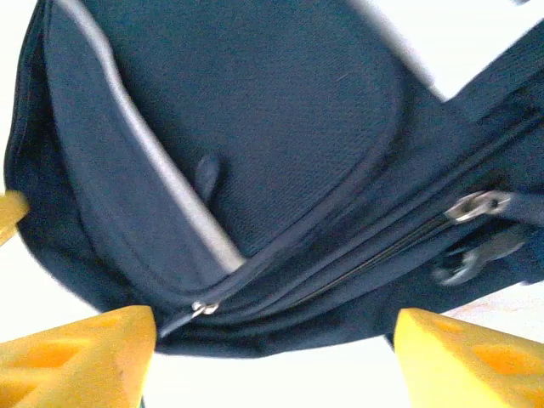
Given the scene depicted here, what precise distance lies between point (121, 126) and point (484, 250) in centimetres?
18.9

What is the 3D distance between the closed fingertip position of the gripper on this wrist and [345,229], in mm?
61

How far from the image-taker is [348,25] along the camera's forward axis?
5.24 inches

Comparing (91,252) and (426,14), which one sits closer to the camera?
(426,14)

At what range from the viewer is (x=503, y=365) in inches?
2.81

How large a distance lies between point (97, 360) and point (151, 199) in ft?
0.414

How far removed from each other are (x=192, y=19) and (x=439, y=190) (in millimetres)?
148

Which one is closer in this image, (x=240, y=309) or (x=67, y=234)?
(x=240, y=309)

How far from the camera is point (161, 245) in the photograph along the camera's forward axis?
7.18 inches

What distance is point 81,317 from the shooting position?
1.114 ft

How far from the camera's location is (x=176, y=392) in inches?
11.10

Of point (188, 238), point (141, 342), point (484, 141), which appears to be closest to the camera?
point (141, 342)

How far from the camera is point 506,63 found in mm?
108

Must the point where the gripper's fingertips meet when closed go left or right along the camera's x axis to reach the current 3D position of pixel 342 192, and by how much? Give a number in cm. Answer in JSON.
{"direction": "right", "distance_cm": 2.8}

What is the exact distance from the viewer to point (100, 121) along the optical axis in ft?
0.662

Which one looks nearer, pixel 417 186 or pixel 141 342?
pixel 141 342

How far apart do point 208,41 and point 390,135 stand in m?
0.105

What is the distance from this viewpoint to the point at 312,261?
152mm

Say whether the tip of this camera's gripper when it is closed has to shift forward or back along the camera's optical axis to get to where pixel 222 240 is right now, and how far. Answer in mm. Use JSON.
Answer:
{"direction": "forward", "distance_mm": 65}

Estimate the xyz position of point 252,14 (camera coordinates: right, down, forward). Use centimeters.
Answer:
(-0.8, -8.9, 15.7)

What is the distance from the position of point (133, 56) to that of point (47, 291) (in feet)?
1.001

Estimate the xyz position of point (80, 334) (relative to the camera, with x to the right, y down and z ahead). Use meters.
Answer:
(-0.042, 0.029, 0.073)

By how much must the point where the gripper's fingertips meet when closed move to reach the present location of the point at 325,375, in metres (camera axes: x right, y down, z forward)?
(0.036, 0.080, 0.127)

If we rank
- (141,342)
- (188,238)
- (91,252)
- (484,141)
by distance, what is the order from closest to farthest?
1. (141,342)
2. (484,141)
3. (188,238)
4. (91,252)

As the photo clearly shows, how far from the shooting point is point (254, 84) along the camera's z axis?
0.506 ft

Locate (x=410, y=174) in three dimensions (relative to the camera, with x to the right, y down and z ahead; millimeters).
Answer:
(53, -11, 127)

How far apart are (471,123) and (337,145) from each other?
0.047 meters
